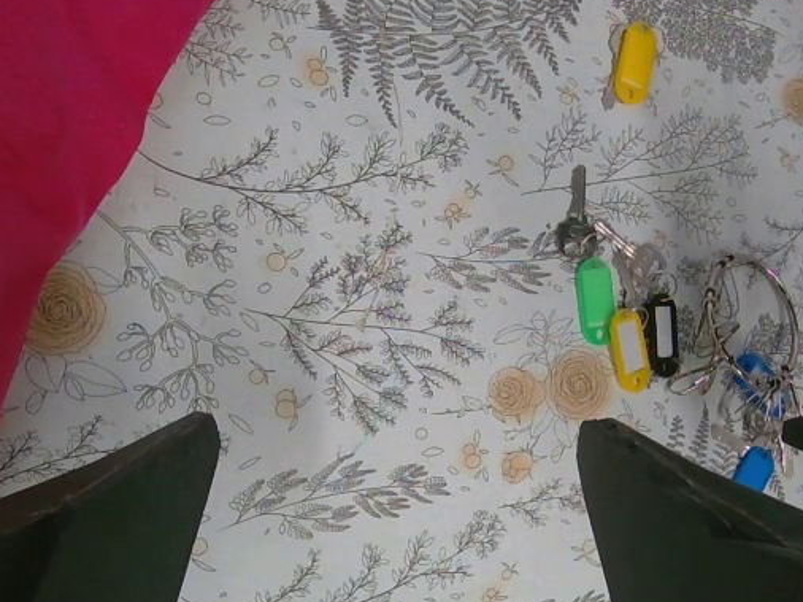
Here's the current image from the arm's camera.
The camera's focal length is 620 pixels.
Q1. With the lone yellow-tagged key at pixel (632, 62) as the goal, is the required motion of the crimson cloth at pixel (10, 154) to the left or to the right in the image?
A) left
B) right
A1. B) right

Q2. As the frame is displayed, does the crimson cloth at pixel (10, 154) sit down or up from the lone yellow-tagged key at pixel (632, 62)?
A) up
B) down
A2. B) down

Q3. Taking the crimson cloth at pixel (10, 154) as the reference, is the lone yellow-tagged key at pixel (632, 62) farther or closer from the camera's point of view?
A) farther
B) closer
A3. A) farther

